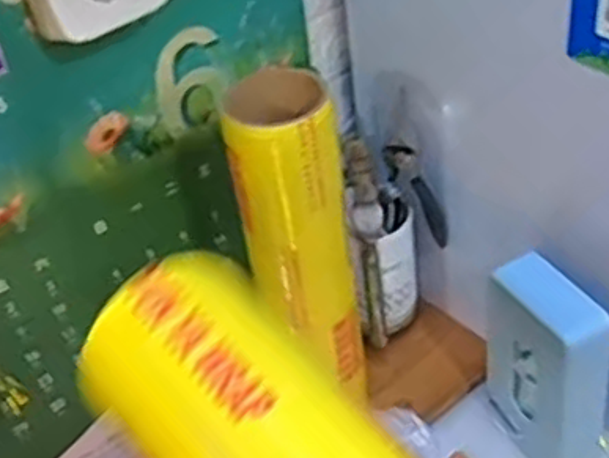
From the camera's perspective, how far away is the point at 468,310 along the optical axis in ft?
3.173

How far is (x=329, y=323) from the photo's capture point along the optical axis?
83.6 cm

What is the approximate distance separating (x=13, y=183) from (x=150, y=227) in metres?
0.154

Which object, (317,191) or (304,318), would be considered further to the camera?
(304,318)

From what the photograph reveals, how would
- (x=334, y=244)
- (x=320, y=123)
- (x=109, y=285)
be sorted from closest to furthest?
(x=320, y=123), (x=334, y=244), (x=109, y=285)

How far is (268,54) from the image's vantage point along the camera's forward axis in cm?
88.8

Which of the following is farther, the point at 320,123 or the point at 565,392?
the point at 565,392

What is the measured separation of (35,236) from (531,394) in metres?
0.472

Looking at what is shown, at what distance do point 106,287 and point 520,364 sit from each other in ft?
1.309

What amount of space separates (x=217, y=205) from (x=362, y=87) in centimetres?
19.5

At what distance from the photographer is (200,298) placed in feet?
1.334

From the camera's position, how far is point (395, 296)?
0.949 meters

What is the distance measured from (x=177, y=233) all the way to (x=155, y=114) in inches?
5.40

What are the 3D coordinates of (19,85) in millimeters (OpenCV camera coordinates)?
(-224, -113, 731)

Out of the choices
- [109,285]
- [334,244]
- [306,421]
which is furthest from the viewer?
[109,285]

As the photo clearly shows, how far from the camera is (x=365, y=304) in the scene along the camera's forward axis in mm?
917

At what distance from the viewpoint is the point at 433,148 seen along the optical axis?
877 millimetres

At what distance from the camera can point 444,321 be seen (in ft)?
3.365

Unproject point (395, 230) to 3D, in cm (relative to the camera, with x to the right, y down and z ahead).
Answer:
(9.2, 0.2, 91.0)

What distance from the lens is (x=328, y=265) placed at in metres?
0.788

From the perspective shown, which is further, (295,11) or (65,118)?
(295,11)

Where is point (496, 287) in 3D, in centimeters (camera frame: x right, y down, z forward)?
(16.9, 5.1, 79.1)

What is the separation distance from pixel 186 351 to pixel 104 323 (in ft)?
0.165
